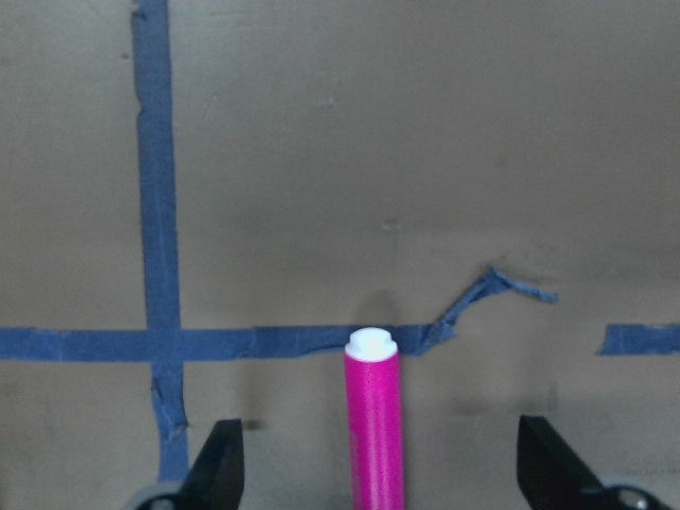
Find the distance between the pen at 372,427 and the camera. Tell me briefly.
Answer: Approximately 5.6 in.
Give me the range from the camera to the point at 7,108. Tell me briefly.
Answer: Around 5.5 in.
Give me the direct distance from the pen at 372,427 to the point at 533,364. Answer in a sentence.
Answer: That's roughly 2.1 in.
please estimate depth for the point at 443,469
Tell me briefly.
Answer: Somewhere near 6.2 in.
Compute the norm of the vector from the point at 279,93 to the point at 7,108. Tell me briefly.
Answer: About 3.0 in.
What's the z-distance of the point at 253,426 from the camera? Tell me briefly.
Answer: 6.1 in from the camera.
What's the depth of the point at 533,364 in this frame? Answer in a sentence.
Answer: Its depth is about 6.0 in.
